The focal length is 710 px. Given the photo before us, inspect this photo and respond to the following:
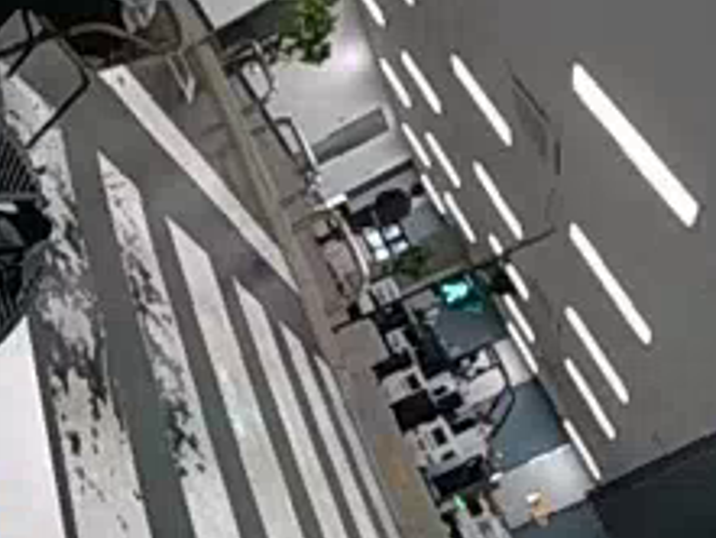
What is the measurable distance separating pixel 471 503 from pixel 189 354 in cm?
690.3

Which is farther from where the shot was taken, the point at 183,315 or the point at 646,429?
the point at 646,429

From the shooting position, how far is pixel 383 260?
8759 millimetres

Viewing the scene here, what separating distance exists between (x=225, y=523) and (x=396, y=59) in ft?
20.471

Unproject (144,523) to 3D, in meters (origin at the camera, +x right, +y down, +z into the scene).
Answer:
(-0.658, 0.781, 2.137)

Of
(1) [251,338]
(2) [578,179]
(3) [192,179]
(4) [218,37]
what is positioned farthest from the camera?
(4) [218,37]

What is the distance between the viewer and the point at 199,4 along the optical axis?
7.627 m

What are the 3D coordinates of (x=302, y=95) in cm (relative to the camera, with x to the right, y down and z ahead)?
(-65.8, -204.3, 816.8)

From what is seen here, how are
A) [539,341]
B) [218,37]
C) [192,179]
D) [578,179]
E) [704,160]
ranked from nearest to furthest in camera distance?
[704,160] → [192,179] → [578,179] → [218,37] → [539,341]

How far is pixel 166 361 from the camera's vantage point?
2927mm

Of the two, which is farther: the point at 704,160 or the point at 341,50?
the point at 341,50

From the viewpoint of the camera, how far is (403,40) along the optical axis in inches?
310.94

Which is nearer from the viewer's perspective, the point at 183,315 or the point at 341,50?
the point at 183,315

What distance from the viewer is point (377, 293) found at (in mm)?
8737

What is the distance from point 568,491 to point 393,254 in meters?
4.638

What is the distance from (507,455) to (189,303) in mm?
7867

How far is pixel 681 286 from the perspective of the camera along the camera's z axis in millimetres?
5091

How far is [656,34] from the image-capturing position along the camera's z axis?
12.123 feet

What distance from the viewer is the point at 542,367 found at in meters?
10.113

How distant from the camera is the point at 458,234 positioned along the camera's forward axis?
885.6 centimetres

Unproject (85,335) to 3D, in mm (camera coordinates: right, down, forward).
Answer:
(-928, 229, 2317)

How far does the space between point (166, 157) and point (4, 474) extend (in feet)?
14.425

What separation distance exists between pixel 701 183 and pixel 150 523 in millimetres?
3381
